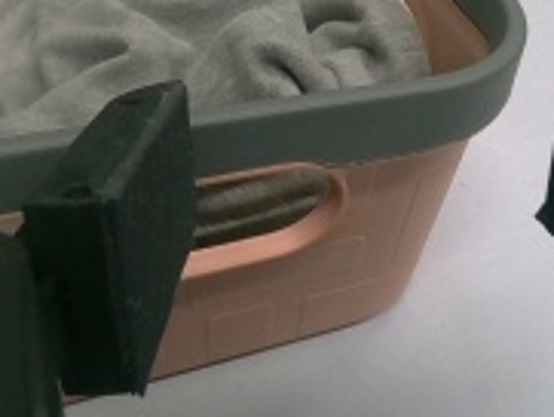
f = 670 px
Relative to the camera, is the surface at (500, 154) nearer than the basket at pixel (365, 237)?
No.
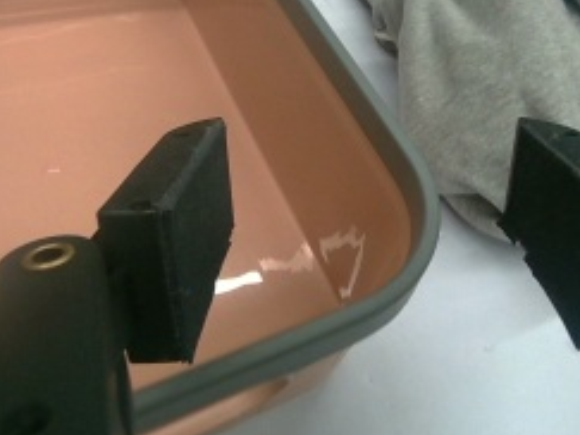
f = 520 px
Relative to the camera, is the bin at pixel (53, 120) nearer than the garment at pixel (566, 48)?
No.
